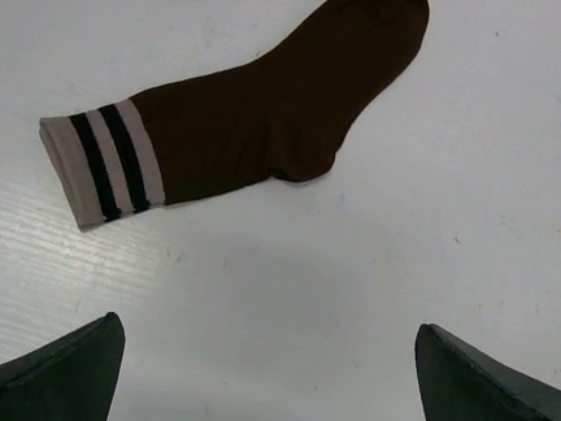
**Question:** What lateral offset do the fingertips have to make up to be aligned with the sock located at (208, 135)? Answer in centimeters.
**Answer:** 5.1 to the left

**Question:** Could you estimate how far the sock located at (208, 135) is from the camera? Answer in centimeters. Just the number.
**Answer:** 34.4

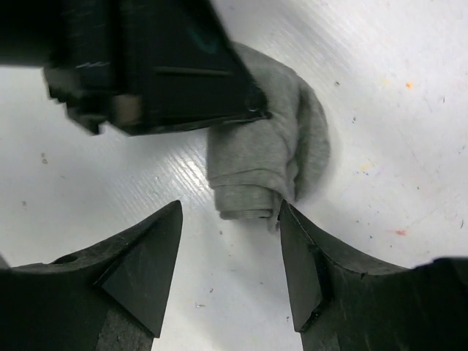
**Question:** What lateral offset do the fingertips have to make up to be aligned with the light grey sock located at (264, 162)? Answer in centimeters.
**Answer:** 1.8 to the right

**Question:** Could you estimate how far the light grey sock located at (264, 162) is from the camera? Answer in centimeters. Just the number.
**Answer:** 15.2

